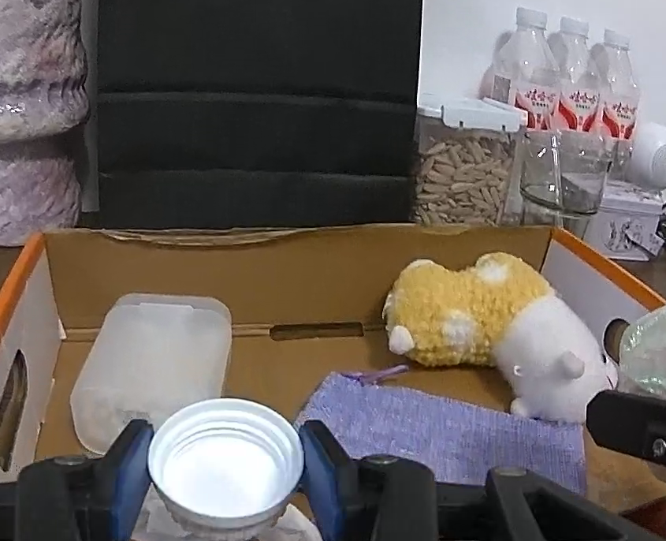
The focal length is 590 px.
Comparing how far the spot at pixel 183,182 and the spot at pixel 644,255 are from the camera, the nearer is the spot at pixel 183,182.
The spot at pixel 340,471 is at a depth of 11.0 cm.
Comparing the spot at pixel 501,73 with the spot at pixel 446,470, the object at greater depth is the spot at pixel 501,73.
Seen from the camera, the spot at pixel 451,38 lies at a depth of 57.5 cm.
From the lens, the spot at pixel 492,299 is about 32.7 cm away.
